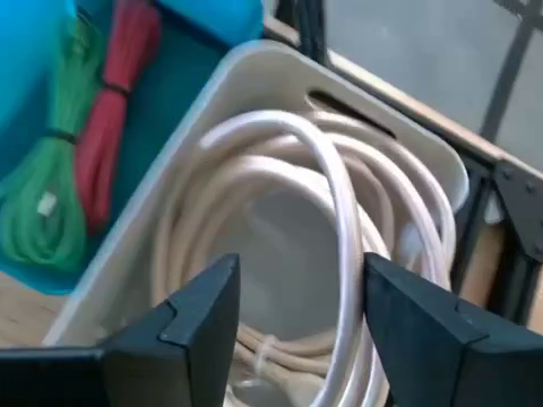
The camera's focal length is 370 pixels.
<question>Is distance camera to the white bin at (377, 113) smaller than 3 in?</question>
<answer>no</answer>
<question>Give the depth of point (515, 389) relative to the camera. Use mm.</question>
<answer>around 49 mm</answer>
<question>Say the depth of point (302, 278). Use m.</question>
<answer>around 0.225 m</answer>
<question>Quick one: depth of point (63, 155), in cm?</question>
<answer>around 20.0 cm</answer>
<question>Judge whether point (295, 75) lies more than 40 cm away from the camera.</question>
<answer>no</answer>
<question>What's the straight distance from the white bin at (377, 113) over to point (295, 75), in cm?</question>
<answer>around 4.7 cm</answer>
